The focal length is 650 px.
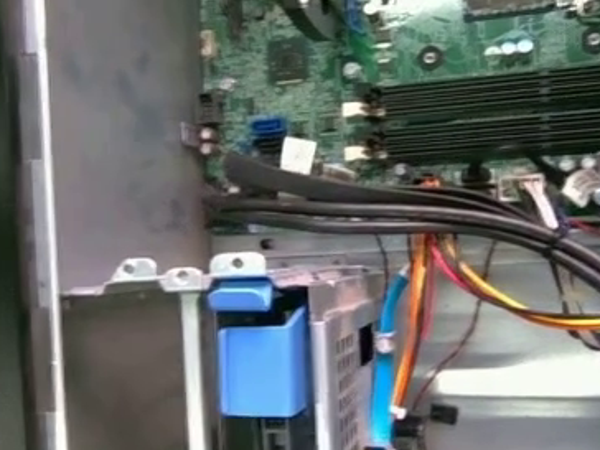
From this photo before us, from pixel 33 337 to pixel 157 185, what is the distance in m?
0.124

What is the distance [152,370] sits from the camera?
294mm

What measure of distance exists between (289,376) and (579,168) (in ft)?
0.575

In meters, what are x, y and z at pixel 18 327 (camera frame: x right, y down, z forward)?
(-0.083, 0.030, 0.196)

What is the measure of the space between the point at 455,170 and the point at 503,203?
0.192 feet

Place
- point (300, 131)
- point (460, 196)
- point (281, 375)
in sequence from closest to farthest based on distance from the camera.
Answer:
1. point (281, 375)
2. point (460, 196)
3. point (300, 131)

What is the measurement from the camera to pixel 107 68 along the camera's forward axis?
0.281 meters

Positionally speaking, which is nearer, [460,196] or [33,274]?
[33,274]

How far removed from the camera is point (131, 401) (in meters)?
0.274

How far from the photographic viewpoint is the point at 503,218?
244mm

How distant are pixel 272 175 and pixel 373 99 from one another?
0.076 m

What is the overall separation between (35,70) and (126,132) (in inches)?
3.41

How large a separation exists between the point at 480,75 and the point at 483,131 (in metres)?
0.029

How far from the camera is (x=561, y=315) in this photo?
8.61 inches

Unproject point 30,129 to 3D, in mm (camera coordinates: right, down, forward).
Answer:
(-81, -28, 203)

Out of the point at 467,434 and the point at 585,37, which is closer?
the point at 585,37

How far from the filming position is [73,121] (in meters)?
0.257

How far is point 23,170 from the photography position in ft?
0.661

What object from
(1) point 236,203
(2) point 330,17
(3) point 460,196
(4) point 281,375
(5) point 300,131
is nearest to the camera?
(4) point 281,375

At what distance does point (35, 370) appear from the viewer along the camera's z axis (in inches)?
7.82

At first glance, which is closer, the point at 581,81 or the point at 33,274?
the point at 33,274

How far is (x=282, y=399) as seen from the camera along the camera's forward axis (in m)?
0.186

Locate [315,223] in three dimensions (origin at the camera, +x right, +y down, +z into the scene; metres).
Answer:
(0.006, 0.000, 0.256)
